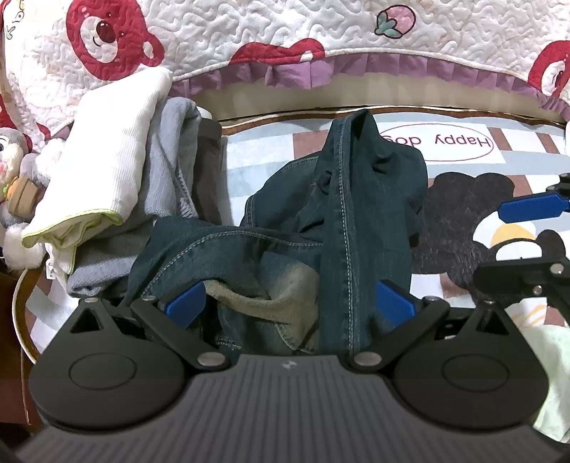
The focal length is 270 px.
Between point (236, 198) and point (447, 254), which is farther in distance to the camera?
point (236, 198)

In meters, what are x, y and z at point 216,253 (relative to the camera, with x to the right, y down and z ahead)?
(-0.052, 0.023, 0.190)

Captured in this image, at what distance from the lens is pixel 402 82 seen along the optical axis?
427 millimetres

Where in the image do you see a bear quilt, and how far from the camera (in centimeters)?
[249,21], 31.6 centimeters

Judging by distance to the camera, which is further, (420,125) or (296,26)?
(420,125)

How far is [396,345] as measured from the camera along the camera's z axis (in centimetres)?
6.5

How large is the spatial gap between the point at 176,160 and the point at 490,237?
0.471 meters

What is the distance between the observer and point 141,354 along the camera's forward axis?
5.6 cm

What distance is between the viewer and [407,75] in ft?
1.322

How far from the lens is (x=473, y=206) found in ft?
1.204

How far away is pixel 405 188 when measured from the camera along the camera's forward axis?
28.5 centimetres

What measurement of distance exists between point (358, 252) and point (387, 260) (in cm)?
3.4

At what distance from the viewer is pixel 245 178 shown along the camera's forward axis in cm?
46.1

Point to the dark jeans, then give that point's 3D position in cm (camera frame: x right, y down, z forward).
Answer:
[341,199], at (5.4, -2.2, 25.9)

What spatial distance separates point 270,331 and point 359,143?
236mm

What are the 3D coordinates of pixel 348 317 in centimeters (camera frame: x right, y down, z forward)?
(5.4, 8.4, 22.0)

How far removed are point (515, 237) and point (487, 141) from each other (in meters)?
0.213

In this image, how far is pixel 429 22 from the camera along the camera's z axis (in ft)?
0.974

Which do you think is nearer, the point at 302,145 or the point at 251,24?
the point at 251,24
